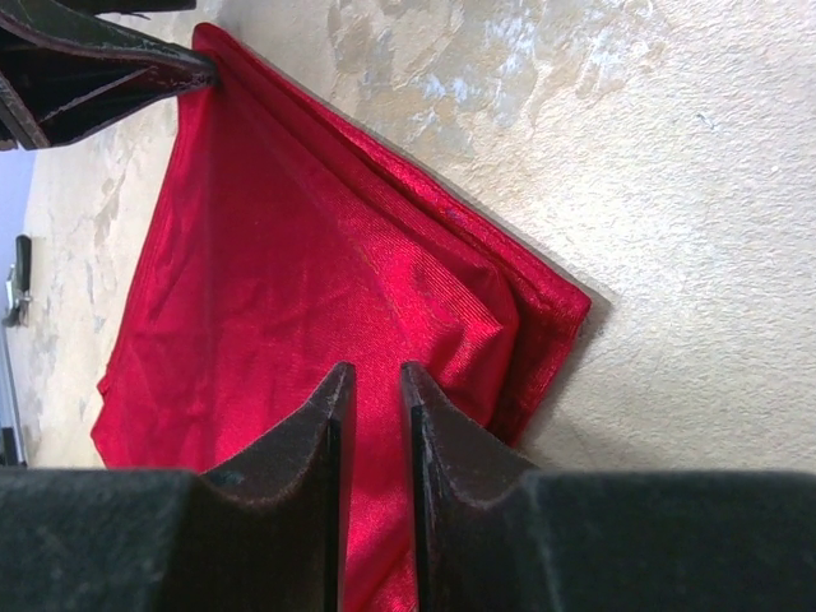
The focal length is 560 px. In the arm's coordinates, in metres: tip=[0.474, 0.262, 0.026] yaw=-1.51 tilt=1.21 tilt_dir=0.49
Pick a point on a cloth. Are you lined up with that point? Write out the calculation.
Cloth: at (319, 262)
Where the gripper would land, going straight down: (409, 372)
Offset right in the image: about -0.043 m
Offset up in the image: about 0.039 m
Image right, in the arm's axes = (cos(yaw), sin(yaw)) = (cos(-1.51), sin(-1.51)) = (0.061, -0.998)
Image up, in the arm's axes = (-sin(yaw), cos(yaw)) = (0.998, 0.061)
Move = offset right * image right + offset up * image up = -0.043 * (0.061, -0.998) + 0.039 * (0.998, 0.061) = (0.036, 0.045) m
New position = tip + move = (0.474, 0.262) + (0.036, 0.045) = (0.510, 0.307) m
Distance to move = sqrt(0.036^2 + 0.045^2) = 0.058 m
Lined up (within 0.02 m)? 0.058 >= 0.02, so no
